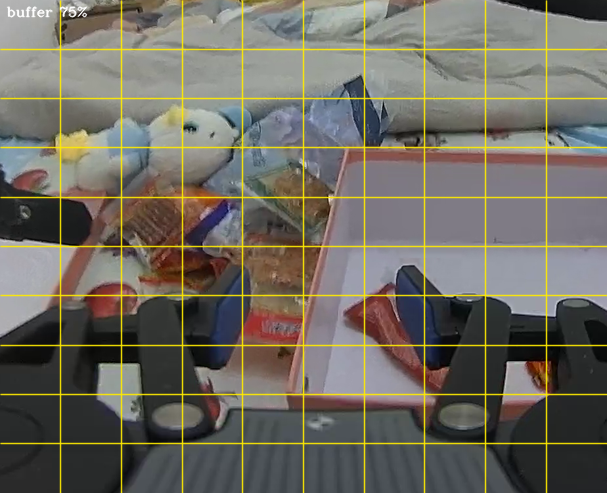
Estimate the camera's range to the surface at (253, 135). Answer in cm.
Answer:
62.8 centimeters.
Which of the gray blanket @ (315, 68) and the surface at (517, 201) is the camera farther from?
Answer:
The gray blanket @ (315, 68).
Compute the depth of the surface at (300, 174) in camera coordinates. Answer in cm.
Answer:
59.6 centimeters.
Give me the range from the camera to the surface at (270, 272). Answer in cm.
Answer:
47.6 centimeters.
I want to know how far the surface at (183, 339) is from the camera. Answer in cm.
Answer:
8.1 centimeters.
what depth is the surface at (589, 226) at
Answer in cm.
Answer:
49.0 centimeters.
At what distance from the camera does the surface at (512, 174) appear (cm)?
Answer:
47.0 centimeters.
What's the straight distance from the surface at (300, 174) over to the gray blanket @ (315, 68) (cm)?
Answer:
30.0 centimeters.
